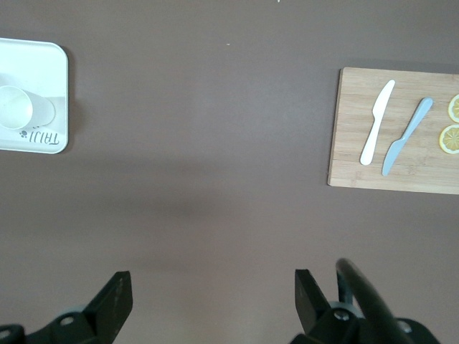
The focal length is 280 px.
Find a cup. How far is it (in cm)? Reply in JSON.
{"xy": [24, 109], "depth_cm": 54.8}
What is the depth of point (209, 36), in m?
0.549
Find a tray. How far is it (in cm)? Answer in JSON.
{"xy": [34, 66], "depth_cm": 55.8}
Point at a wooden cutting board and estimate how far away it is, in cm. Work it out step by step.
Position in the image: (423, 168)
Edges: (393, 189), (401, 71)
Size in the image = √((401 - 393)² + (189 - 71)²) = 118 px
True size ≈ 23.7 cm
Depth = focal length × true size / size in the image = 280 × 23.7 / 118 = 56.2 cm
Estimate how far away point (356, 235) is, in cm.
60.3
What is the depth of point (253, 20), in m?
0.543
